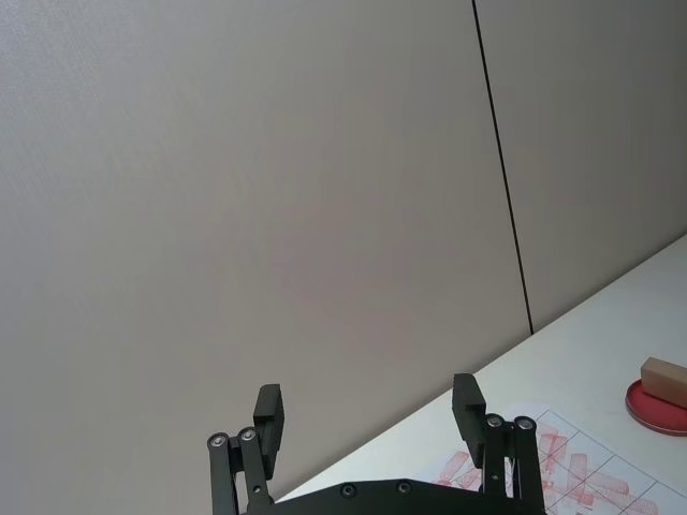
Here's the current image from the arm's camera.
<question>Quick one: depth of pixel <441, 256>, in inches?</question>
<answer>About 18.8 inches.</answer>
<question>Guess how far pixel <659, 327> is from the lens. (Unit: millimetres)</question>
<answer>About 488 millimetres.</answer>
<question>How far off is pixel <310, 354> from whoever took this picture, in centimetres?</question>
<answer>About 42.7 centimetres.</answer>
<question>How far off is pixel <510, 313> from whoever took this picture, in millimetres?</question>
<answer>About 536 millimetres.</answer>
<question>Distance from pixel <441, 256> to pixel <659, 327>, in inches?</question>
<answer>About 10.7 inches.</answer>
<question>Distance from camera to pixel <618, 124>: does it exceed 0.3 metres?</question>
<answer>Yes.</answer>
